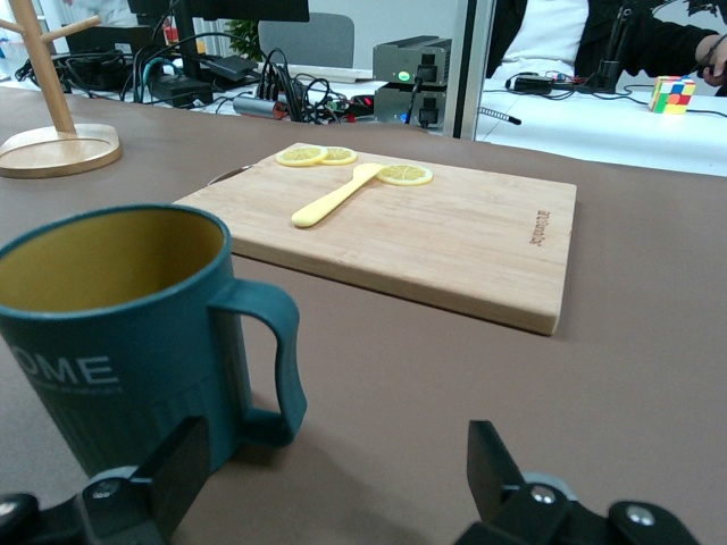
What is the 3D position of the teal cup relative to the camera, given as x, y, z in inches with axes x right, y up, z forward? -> (-3.1, -1.2, 5.5)
